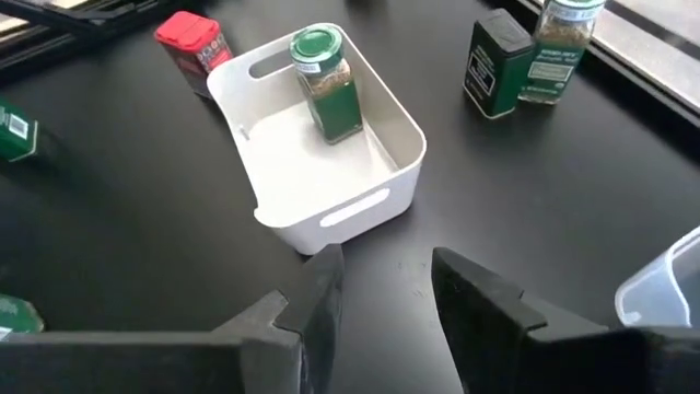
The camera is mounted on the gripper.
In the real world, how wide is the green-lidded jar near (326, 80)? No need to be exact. Just about 4 cm.
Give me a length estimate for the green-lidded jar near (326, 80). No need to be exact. 11 cm end to end.
